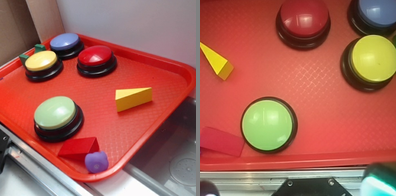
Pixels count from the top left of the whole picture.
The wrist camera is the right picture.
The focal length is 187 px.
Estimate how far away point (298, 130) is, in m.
0.288
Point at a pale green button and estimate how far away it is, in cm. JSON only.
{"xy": [268, 124], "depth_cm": 25.7}
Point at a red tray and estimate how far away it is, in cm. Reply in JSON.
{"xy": [314, 146], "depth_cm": 28.8}
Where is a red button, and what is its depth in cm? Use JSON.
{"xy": [304, 16], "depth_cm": 25.8}
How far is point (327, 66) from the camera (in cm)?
29.4
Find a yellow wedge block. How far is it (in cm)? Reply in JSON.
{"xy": [215, 59], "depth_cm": 26.3}
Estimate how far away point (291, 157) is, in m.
0.283
